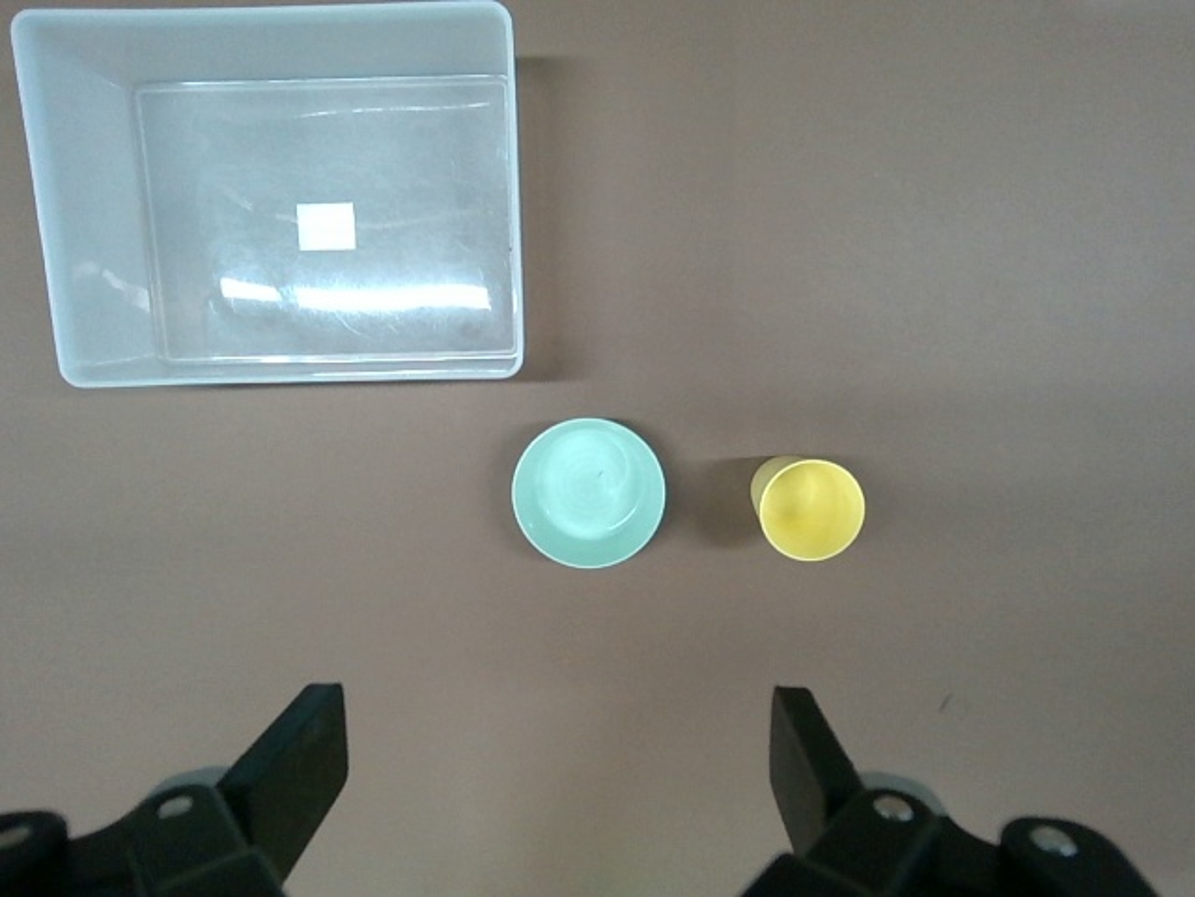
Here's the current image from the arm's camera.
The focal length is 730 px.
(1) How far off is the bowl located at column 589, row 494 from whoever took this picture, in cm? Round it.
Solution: 61 centimeters
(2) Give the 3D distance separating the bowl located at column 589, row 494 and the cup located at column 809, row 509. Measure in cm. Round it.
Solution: 18 centimeters
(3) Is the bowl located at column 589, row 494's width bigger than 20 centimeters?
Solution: no
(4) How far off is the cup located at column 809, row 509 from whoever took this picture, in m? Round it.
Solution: 0.59 meters
